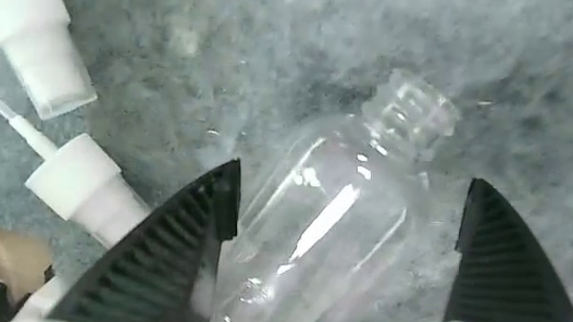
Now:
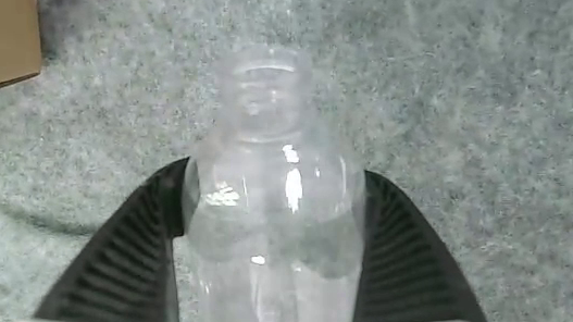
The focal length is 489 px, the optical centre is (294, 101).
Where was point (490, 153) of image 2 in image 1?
out of view
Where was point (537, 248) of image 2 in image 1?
out of view
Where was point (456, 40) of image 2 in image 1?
out of view
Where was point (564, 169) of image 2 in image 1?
out of view
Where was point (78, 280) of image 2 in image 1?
on the gripper
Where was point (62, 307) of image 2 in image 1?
on the gripper
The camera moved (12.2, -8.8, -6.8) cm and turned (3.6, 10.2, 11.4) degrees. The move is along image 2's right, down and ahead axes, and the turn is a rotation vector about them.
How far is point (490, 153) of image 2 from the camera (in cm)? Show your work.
In image 1: out of view, so can't triangulate
Depth ~ 19.6 cm
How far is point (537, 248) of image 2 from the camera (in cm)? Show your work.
In image 1: out of view, so can't triangulate
Depth ~ 20.2 cm
